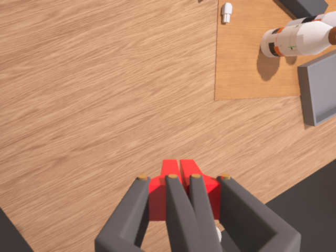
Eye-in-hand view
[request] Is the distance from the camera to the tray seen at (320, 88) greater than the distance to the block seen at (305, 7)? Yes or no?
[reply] yes
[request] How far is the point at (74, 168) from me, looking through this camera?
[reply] 0.457 m
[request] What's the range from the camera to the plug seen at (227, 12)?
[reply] 0.475 m
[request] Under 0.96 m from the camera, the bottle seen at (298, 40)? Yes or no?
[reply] yes
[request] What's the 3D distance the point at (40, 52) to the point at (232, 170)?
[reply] 0.472 m
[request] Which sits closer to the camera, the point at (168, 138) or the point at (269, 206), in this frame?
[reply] the point at (168, 138)
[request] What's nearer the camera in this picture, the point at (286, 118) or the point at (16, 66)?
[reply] the point at (16, 66)
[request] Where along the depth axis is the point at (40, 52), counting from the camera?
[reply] 0.397 m
